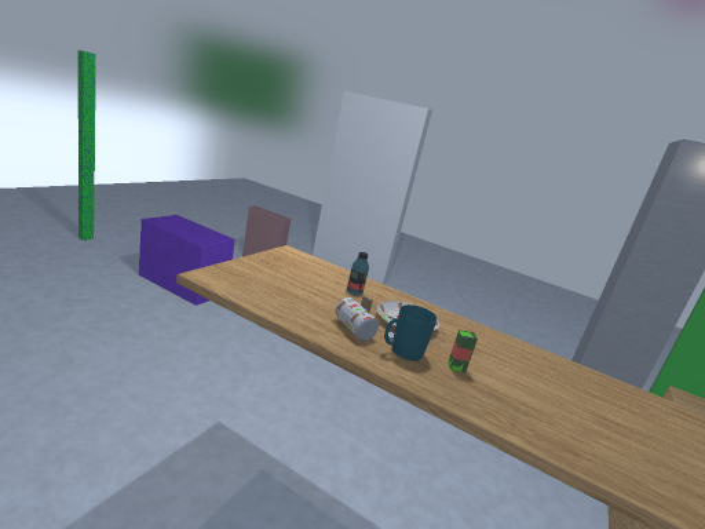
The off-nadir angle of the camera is 71°.
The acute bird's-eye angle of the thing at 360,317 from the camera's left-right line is 59°.
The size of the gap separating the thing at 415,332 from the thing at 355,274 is 27 cm.
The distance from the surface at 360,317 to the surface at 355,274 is 27 cm.
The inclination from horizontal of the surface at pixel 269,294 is 0°.
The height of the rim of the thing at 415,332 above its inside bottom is 10 cm.
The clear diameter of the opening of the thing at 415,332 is 9 cm.
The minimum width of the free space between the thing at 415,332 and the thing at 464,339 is 6 cm.
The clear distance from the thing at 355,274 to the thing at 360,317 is 16 cm.
